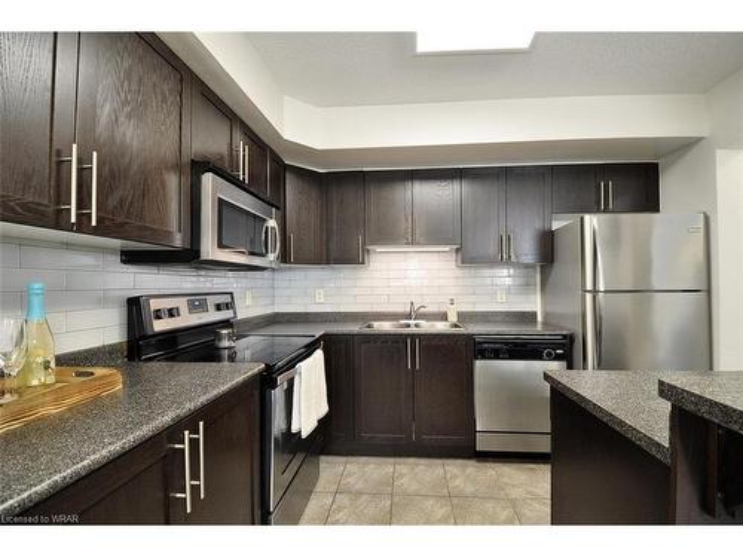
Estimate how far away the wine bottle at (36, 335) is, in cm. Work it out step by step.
Opposite edges: (38, 282), (38, 386)
True size: about 28.5 cm
Apparent size = 386 - 282 = 104 px
Focal length: about 380 px
Distance = focal length * true size / apparent size = 380 * 28.5 / 104 = 104.1 cm
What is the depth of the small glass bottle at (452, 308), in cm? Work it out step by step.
Opposite edges: (451, 298), (452, 322)
True size: about 20.6 cm
Apparent size = sqrt((452 - 451)^2 + (322 - 298)^2) = 24 px
Distance = focal length * true size / apparent size = 380 * 20.6 / 24 = 326.2 cm
